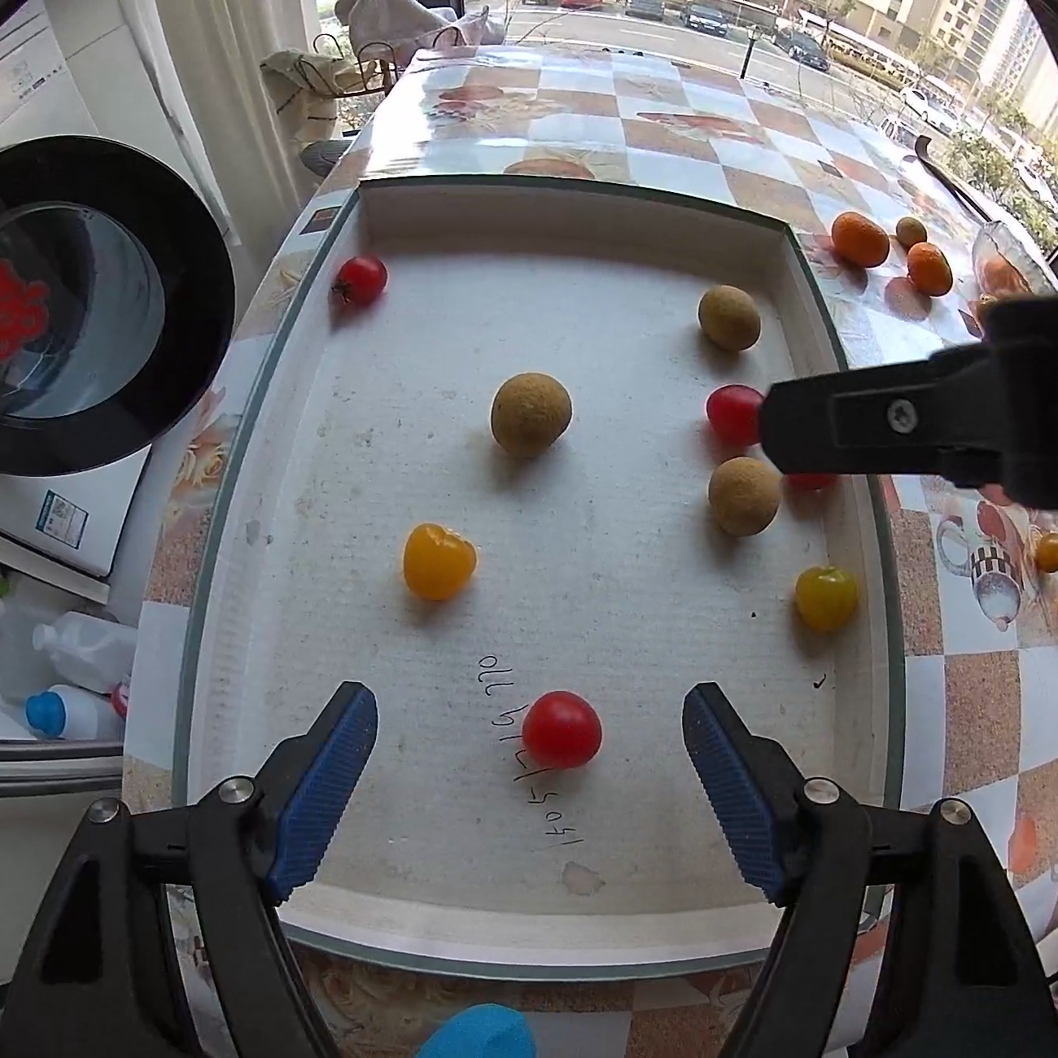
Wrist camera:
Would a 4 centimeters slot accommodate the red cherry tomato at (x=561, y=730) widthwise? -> yes
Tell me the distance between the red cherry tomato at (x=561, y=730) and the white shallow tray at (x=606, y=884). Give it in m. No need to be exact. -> ~0.06 meters
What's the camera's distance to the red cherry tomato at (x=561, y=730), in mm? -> ~127 millimeters
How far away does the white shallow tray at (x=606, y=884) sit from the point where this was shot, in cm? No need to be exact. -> ~13 centimeters
